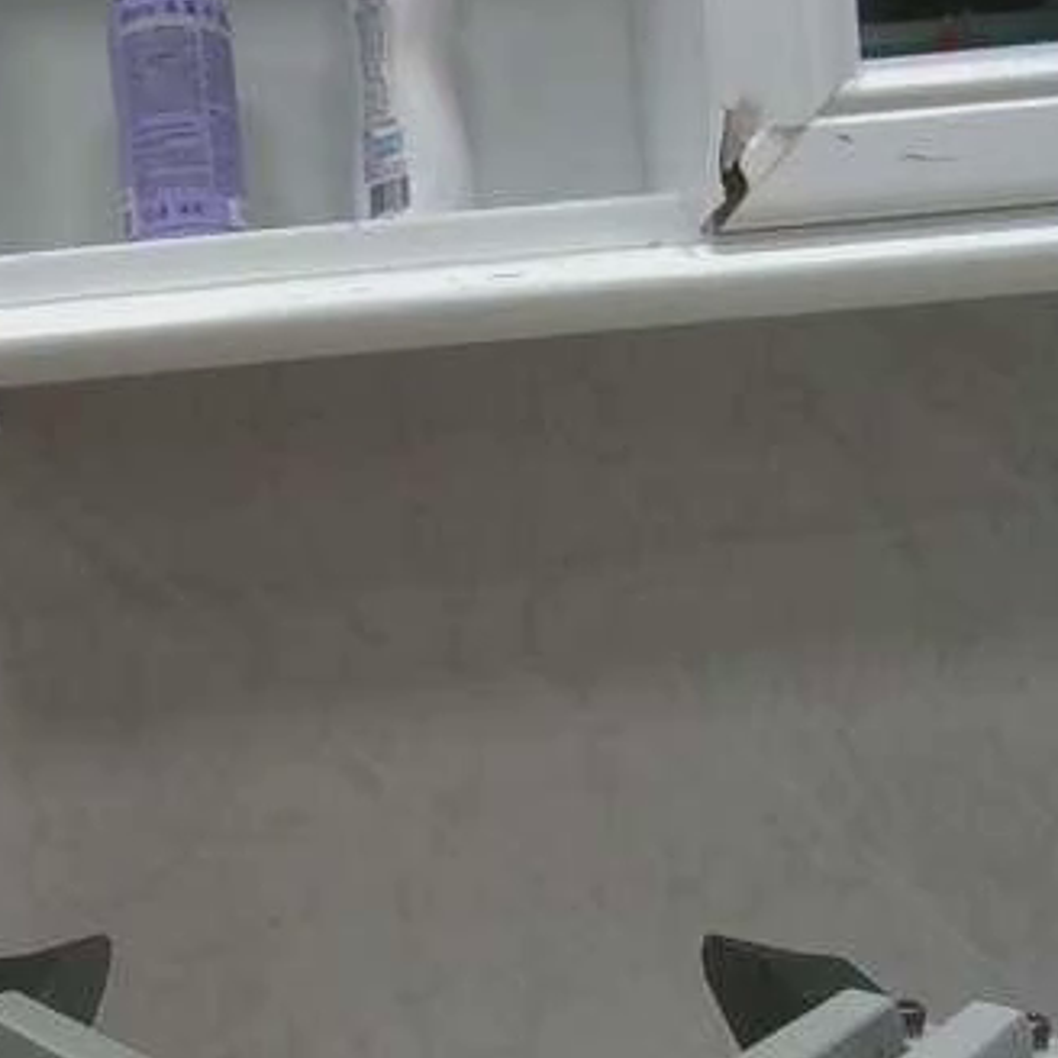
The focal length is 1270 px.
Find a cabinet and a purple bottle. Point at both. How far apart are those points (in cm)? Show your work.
Cabinet: at (275, 282), depth ≈ 41.1 cm
Purple bottle: at (175, 79), depth ≈ 43.9 cm
Offset across the image ≈ 8.7 cm
Depth offset = 43.9 - 41.1 = 2.8 cm
Straight-line distance = sqrt(offset across the image^2 + depth offset^2) = sqrt(8.7^2 + 2.8^2) = 9.1 cm
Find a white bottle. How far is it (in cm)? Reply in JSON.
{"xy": [408, 56], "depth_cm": 46.5}
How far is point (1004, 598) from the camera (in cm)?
52.4
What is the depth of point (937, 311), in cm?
52.0
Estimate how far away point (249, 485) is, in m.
0.525
